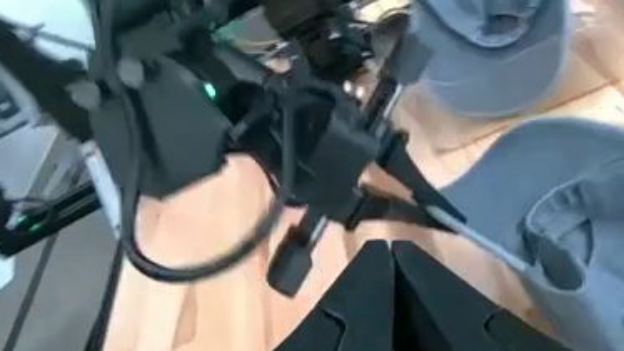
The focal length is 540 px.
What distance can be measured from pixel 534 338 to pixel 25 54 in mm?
809

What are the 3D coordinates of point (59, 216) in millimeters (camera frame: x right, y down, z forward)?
(-418, 68, 924)

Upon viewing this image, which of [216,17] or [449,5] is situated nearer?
[216,17]

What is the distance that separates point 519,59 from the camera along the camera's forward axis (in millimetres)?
507

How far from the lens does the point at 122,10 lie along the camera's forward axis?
31.0 cm

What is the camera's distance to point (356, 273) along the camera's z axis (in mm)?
87

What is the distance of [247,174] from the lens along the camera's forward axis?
29.67 inches

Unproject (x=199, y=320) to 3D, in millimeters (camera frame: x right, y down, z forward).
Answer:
(-120, 156, 594)

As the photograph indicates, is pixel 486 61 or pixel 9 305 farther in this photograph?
pixel 9 305

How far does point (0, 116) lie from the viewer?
2.941 m

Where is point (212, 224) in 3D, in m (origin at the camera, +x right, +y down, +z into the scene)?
(-0.127, 0.064, 0.710)

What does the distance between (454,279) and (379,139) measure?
9.81 inches

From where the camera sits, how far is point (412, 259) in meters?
0.093

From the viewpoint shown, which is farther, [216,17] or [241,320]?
[241,320]

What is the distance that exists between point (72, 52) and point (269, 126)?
24.49 inches

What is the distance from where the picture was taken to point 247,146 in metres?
0.321

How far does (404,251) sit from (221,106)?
0.218m

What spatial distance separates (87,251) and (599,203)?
2.643 meters

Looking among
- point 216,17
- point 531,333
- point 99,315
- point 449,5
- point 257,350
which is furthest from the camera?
point 99,315

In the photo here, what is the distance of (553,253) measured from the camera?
35.6cm

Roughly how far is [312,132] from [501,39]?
1.224ft

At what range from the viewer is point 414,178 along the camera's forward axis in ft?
1.124

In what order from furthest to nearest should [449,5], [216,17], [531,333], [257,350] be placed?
1. [449,5]
2. [257,350]
3. [216,17]
4. [531,333]
